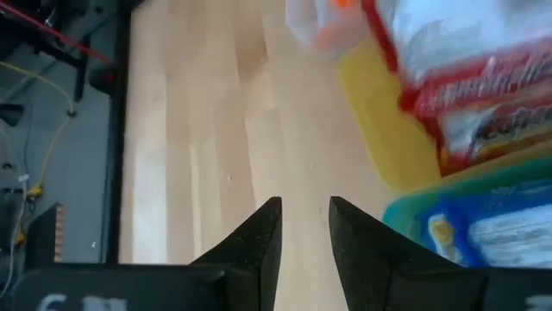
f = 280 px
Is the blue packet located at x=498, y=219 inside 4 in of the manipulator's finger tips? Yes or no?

no

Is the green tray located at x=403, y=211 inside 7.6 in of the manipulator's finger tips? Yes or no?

yes

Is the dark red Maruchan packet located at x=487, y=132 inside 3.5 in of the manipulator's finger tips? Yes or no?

no

